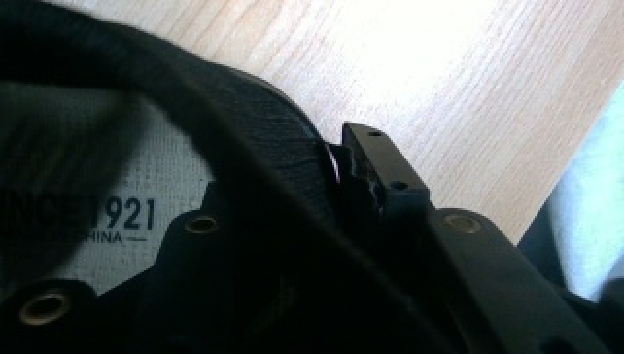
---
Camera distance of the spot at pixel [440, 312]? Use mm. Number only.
70
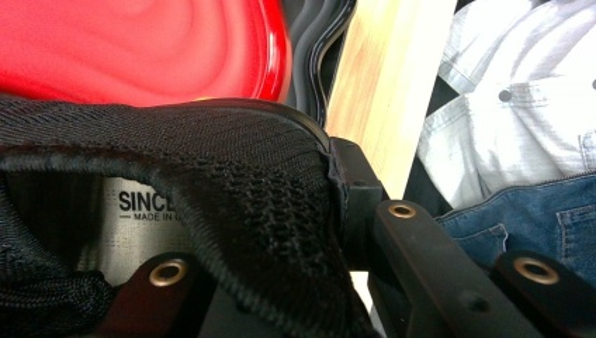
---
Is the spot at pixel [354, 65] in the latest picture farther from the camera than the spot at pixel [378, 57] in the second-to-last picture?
yes
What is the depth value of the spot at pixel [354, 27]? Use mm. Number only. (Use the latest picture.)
491
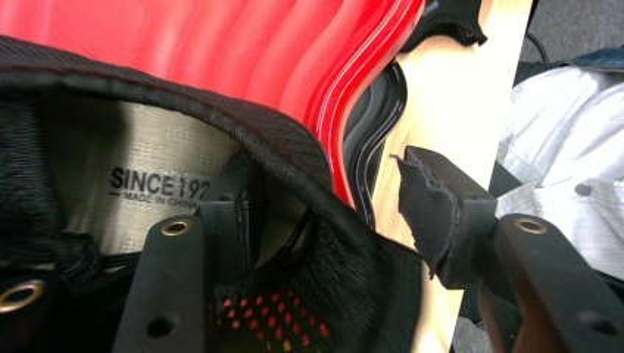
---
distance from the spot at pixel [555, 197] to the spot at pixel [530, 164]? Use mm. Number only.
67
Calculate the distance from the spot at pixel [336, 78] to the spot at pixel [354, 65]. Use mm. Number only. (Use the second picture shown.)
35
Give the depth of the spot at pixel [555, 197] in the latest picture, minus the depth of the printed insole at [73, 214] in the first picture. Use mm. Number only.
288
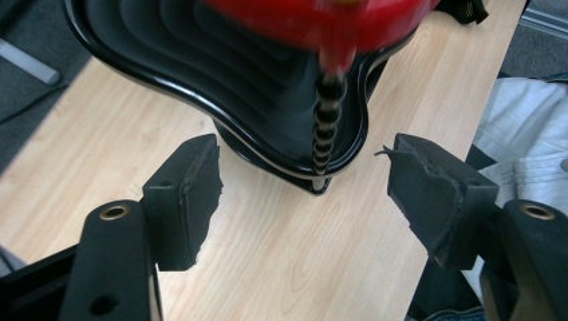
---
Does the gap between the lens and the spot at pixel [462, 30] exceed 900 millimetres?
no
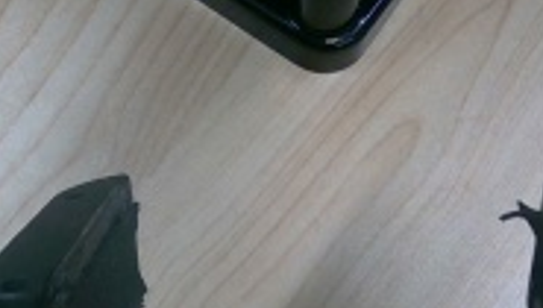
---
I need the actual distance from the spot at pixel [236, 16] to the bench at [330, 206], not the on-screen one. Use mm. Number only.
58
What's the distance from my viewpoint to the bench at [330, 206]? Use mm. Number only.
167
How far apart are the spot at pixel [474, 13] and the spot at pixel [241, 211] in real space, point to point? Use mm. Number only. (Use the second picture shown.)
598
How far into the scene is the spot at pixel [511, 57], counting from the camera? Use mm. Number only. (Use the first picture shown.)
159
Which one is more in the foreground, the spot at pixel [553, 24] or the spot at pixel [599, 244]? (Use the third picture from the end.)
spot at pixel [599, 244]
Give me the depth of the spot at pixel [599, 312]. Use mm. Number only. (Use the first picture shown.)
68
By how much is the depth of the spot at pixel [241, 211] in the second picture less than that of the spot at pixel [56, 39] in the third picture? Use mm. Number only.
74
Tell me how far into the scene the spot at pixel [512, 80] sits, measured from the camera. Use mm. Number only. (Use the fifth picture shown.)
179
